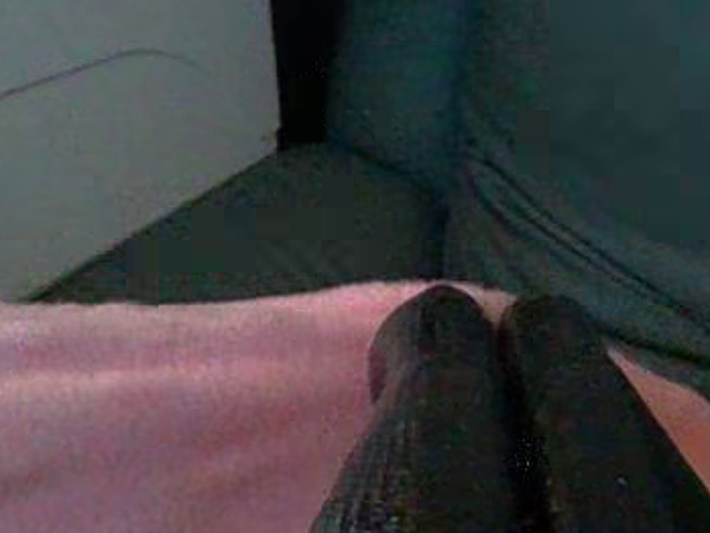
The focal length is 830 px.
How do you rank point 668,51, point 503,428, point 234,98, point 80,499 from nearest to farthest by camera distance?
point 503,428
point 80,499
point 668,51
point 234,98

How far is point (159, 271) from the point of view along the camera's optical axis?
572 mm

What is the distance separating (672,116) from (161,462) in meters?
0.47

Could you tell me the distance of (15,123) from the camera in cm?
49.7

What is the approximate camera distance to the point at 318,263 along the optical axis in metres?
0.61

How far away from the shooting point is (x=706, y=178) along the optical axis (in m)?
0.50

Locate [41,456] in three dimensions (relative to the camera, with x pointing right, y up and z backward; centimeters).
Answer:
(-3.8, -2.3, -10.4)

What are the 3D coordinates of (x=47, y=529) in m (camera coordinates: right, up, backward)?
(-0.037, -0.032, -0.103)

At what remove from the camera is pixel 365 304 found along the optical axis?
109 mm

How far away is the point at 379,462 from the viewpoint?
6.6 centimetres

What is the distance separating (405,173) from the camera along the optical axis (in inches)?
28.00

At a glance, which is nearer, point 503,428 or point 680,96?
point 503,428

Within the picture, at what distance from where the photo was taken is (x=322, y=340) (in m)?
0.11

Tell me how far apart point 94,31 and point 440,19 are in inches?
10.84

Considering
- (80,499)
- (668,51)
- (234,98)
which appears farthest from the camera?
(234,98)

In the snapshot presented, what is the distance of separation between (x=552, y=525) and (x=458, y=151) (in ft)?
1.99

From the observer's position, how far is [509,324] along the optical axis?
91mm

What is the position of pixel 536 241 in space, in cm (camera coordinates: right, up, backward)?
(12.8, 1.8, -57.6)

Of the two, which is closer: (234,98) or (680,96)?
(680,96)

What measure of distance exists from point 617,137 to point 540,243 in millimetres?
92

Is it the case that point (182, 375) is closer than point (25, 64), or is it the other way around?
point (182, 375)

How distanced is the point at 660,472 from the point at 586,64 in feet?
1.66

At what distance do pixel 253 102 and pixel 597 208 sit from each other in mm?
305
